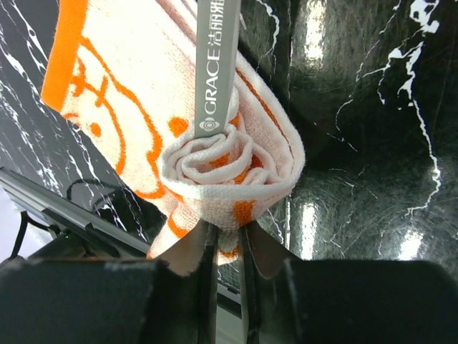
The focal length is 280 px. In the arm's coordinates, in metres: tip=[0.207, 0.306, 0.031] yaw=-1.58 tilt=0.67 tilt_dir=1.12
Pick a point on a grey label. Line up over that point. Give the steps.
Grey label: pixel (218, 16)
Where the gripper would land: (250, 190)
Gap right in the image ≈ 0.008 m (as if seen from straight overhead; perspective puts the point's pixel left of the landing spot)
Gap up in the image ≈ 0.093 m
Image right, in the arm's axes = (cos(yaw), sin(yaw)) = (cos(-1.58), sin(-1.58)) = (-0.009, -1.000)
Image up, in the arm's axes = (-sin(yaw), cos(yaw)) = (1.000, -0.009)
Move = gap right · image right + gap up · image up = 0.008 · (-0.009, -1.000) + 0.093 · (1.000, -0.009) = (0.093, -0.009) m
Target = tip + move = (0.207, 0.306) + (0.093, -0.009) = (0.300, 0.297) m
Length of the move = √(0.093² + (-0.009)²) = 0.093 m
Lined up before the move (within 0.02 m)? 0.093 ≥ 0.02, so no
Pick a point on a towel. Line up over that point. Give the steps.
Towel: pixel (119, 77)
Where the gripper would land: (250, 190)
Gap right in the image ≈ -0.074 m
Gap up in the image ≈ 0.059 m
Image right, in the arm's axes = (cos(yaw), sin(yaw)) = (cos(-1.58), sin(-1.58)) = (-0.009, -1.000)
Image up, in the arm's axes = (-sin(yaw), cos(yaw)) = (1.000, -0.009)
Move = gap right · image right + gap up · image up = -0.074 · (-0.009, -1.000) + 0.059 · (1.000, -0.009) = (0.060, 0.073) m
Target = tip + move = (0.207, 0.306) + (0.060, 0.073) = (0.267, 0.379) m
Length of the move = √(0.060² + 0.073²) = 0.094 m
Lined up before the move (within 0.02 m)? 0.094 ≥ 0.02, so no
